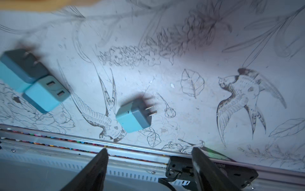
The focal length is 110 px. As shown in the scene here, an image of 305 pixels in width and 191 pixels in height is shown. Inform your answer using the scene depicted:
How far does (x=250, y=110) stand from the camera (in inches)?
6.98

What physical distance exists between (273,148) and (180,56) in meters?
0.26

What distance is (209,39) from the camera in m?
0.13

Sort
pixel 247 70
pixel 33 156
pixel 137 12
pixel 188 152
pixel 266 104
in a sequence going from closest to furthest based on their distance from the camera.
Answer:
pixel 137 12, pixel 247 70, pixel 266 104, pixel 188 152, pixel 33 156

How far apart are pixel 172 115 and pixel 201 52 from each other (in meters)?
0.10

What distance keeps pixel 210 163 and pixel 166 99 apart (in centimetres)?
11.2

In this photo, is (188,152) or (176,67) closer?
(176,67)

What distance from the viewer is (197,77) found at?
0.16 metres

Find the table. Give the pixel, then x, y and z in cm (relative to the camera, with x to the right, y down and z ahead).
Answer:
[206,116], at (9.9, 3.6, 18.8)

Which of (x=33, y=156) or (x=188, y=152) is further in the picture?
(x=33, y=156)

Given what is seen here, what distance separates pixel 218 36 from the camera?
132 millimetres

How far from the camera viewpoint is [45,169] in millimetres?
302

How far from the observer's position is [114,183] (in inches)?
12.02

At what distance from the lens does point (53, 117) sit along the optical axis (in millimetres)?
214

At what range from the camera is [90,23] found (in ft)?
0.44

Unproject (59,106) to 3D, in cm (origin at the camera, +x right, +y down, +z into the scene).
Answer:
(-17.0, 2.2, 20.0)

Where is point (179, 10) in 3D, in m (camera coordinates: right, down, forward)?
(0.033, -0.089, 0.123)

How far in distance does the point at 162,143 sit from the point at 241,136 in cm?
15.2
